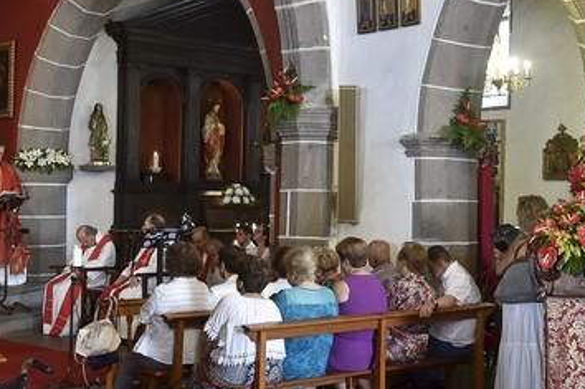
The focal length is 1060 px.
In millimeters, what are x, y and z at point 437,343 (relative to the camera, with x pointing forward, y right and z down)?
(6612, 907, 933)

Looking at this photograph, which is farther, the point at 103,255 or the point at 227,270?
the point at 103,255

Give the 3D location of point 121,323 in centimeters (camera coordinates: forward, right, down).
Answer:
(725, -115, 87)

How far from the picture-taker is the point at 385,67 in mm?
8236

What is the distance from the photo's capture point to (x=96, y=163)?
1257cm

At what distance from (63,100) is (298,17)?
14.8ft

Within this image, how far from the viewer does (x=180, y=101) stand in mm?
13849

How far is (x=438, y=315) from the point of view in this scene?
623 centimetres

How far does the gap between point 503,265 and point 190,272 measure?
1.93 meters

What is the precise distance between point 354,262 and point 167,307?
116 centimetres

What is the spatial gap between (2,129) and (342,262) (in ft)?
21.7

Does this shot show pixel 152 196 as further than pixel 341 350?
Yes

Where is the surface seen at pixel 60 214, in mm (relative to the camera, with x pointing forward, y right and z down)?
(12271, -2645, 224)

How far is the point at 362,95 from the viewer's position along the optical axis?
8.40 metres

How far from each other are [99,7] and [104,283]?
132 inches

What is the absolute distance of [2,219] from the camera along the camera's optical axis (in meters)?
11.3

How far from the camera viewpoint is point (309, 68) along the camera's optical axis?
28.0ft

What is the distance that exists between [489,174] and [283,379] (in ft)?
9.85

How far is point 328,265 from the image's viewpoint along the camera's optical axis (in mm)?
6277

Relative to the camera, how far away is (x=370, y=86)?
27.4ft

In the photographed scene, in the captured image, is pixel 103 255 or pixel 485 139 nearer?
pixel 485 139

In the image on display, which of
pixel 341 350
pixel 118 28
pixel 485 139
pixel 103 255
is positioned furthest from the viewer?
pixel 118 28

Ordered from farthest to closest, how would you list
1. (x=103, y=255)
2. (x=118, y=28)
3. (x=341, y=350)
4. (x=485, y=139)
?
(x=118, y=28) > (x=103, y=255) > (x=485, y=139) > (x=341, y=350)
